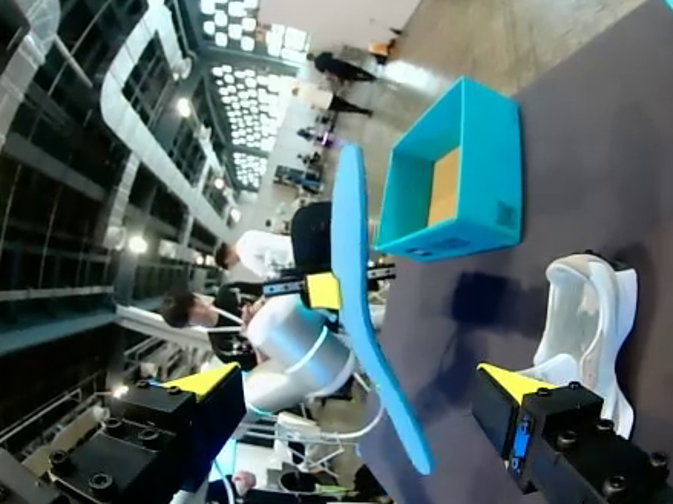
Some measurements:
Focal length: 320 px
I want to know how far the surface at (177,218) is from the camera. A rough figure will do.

7.1 m, roughly.

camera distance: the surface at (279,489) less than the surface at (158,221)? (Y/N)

Y

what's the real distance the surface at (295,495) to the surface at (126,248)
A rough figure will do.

About 5.5 m.

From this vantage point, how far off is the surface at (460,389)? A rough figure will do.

Estimated at 0.6 m.

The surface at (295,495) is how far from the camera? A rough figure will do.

2.5 m.

